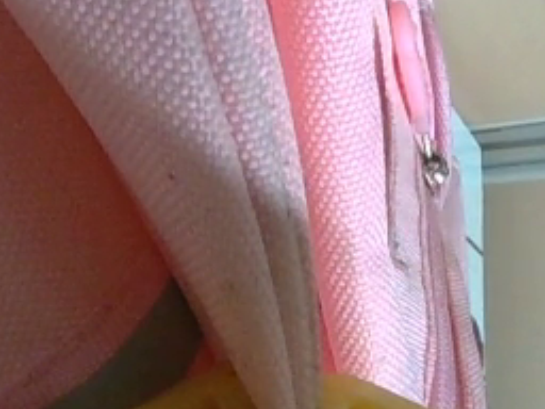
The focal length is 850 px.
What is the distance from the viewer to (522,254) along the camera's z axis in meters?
0.761

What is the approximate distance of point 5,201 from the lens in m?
0.092

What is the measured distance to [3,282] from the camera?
92 mm

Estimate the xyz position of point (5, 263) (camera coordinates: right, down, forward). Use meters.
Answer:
(-0.029, 0.006, 0.092)

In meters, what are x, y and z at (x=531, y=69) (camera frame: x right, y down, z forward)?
(0.208, -0.109, 0.671)

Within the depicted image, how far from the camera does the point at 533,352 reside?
73.2 cm

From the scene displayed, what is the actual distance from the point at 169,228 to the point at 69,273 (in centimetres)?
2.1

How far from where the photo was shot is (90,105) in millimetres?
76

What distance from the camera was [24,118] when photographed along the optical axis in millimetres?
91

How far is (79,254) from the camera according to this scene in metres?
0.095

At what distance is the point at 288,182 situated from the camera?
0.080 m

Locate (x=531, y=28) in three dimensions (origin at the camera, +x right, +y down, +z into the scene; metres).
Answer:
(0.192, -0.130, 0.613)

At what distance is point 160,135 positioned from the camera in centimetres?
7.5

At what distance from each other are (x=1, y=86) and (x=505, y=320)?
0.707 meters
